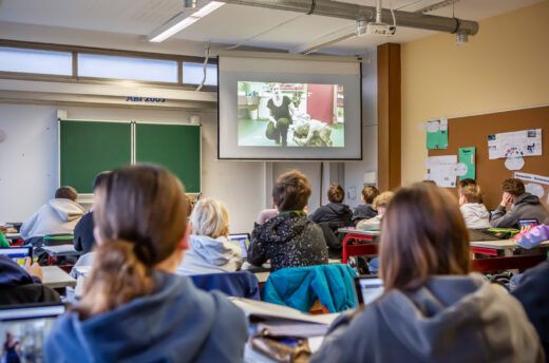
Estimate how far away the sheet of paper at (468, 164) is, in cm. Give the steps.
Edge pixels: (466, 146), (467, 178)
Actual size ≈ 37.2 cm
Size in the image = √((467 - 466)² + (178 - 146)²) = 32 px
Focal length ≈ 620 px
Distance from the camera = focal length · actual size / size in the image = 620 · 37.2 / 32 = 720.8 cm
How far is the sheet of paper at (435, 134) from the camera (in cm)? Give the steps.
Edge pixels: (436, 119), (436, 149)
Actual size ≈ 37.7 cm
Size in the image = 149 - 119 = 30 px
Distance from the camera = focal length · actual size / size in the image = 620 · 37.7 / 30 = 779.1 cm
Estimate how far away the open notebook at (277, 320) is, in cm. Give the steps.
Edge pixels: (230, 298), (337, 315)
Actual size ≈ 29.3 cm
Size in the image = √((337 - 230)² + (315 - 298)²) = 108 px
Distance from the camera = focal length · actual size / size in the image = 620 · 29.3 / 108 = 168.2 cm
